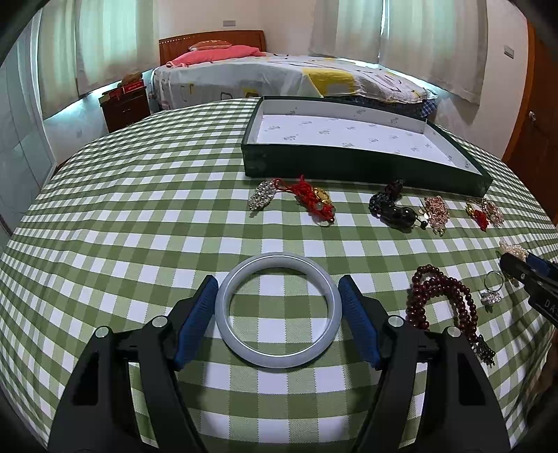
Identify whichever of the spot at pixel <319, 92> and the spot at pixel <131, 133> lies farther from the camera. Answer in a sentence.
Checking the spot at pixel <319, 92> against the spot at pixel <131, 133>, the farther from the camera turns out to be the spot at pixel <319, 92>.
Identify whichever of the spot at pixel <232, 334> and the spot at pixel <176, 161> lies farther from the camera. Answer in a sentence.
Checking the spot at pixel <232, 334> against the spot at pixel <176, 161>, the farther from the camera turns out to be the spot at pixel <176, 161>.
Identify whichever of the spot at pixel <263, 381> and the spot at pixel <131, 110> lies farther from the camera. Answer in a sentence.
Checking the spot at pixel <263, 381> against the spot at pixel <131, 110>, the farther from the camera turns out to be the spot at pixel <131, 110>.
